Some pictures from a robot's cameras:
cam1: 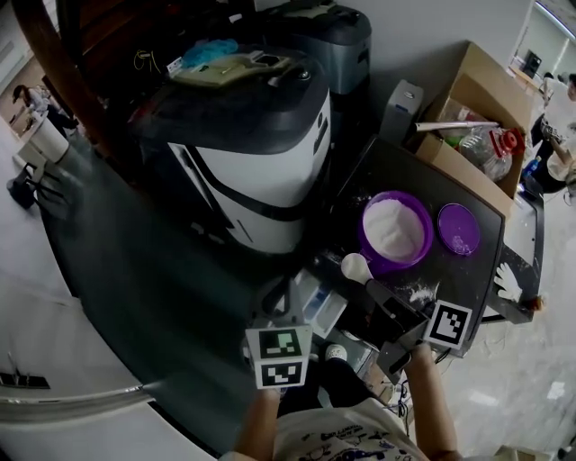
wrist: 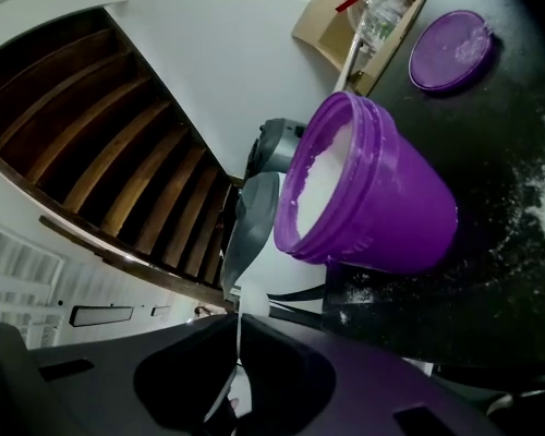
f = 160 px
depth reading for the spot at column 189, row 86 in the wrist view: 1029 millimetres
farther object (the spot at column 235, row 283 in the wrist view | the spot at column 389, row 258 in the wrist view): the spot at column 235, row 283 in the wrist view
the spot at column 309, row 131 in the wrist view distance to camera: 206 millimetres
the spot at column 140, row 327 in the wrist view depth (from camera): 2108 millimetres
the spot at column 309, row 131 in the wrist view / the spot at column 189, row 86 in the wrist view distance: 1427 millimetres
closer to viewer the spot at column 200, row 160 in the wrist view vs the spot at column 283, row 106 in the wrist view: the spot at column 283, row 106 in the wrist view
